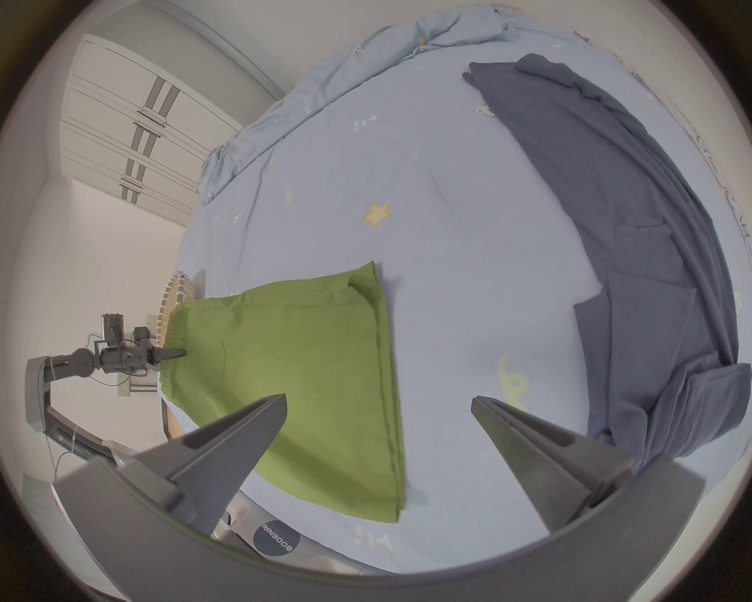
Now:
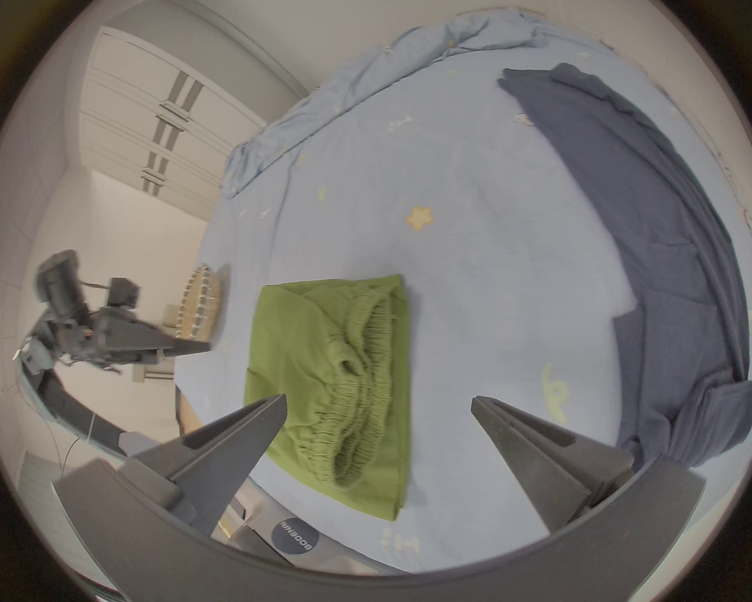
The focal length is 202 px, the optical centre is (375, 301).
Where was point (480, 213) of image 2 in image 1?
[435, 206]
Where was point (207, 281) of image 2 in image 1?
[182, 289]
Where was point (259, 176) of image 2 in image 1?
[232, 181]
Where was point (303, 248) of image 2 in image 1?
[270, 251]
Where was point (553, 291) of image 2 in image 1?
[510, 281]
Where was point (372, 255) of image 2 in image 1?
[331, 254]
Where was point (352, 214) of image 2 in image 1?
[315, 215]
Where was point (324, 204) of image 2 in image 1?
[289, 206]
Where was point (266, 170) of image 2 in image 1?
[240, 174]
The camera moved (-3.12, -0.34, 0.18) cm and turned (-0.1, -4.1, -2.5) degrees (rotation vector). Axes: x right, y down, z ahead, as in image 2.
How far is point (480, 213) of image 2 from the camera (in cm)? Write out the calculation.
Same point in image 1: (435, 206)
Lens distortion: too large to triangulate
Depth by eye ≈ 19.7 cm
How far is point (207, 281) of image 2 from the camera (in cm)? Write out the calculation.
Same point in image 1: (182, 289)
Lens distortion: too large to triangulate
Depth by eye ≈ 45.4 cm
